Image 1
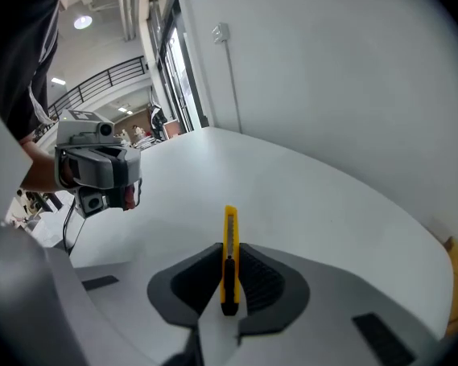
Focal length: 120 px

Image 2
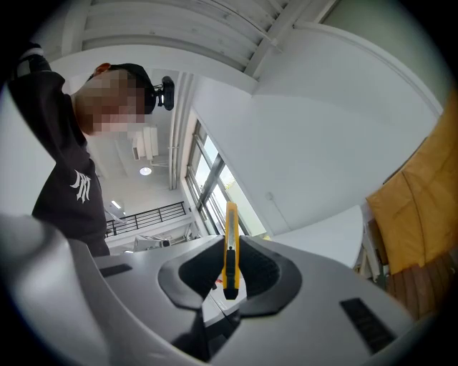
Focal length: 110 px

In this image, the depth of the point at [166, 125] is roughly 157 inches.
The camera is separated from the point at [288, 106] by 38 inches.
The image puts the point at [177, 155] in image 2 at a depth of 198 inches.
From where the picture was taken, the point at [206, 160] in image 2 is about 135 inches away.
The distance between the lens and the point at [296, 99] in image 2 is 34 inches.
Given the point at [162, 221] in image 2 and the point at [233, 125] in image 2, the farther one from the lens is the point at [162, 221] in image 2.
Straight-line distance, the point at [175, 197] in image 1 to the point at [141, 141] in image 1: 182 inches.
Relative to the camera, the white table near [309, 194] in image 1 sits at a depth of 7 inches.
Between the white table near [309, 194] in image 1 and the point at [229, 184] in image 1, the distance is 6 inches.
